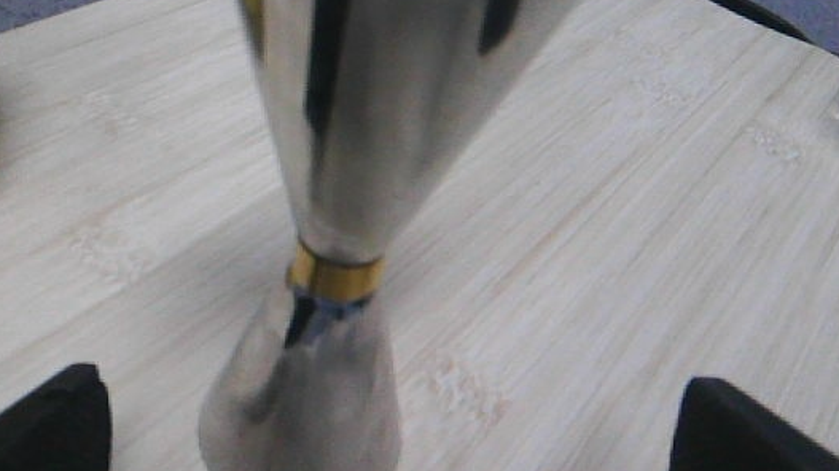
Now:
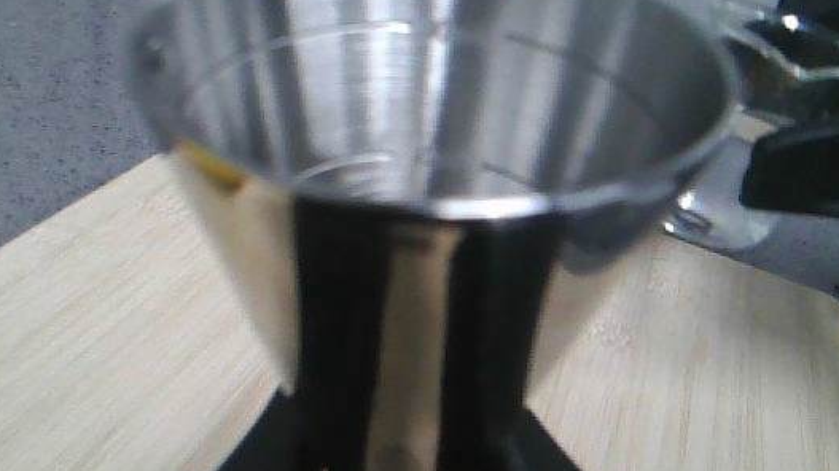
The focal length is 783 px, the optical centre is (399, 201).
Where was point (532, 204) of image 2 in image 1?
moved
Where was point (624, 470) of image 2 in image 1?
[754, 257]
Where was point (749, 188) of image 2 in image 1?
out of view
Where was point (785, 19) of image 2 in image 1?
out of view
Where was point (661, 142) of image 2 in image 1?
moved
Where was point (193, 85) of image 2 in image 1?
moved
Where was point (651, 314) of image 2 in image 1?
[832, 140]
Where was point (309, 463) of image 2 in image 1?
on the gripper
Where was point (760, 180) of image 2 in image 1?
out of view
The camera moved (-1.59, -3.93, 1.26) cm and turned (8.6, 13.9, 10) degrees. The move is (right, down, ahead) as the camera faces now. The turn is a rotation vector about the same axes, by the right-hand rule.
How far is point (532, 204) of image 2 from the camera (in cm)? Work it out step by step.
In image 1: it moved, so can't triangulate
Depth by eye ≈ 4.9 cm
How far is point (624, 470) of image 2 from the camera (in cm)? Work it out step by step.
In image 1: (754, 257)
Lens distortion: small
Corrected for the turn = (754, 257) rotated by (-8.6, -13.9, -10) degrees = (562, 325)
Shift in y = 325 - 470 = -145 px
Pixels from centre = 325 - 201 = 124 px
Depth = (focal length × move down - pixels from centre × move ahead) / shift = (783 × (-3.93) - 124 × 1.26) / (-145) = (-3077.19 - 156.24) / (-145) = -3233.43 / (-145) = 22.3 cm
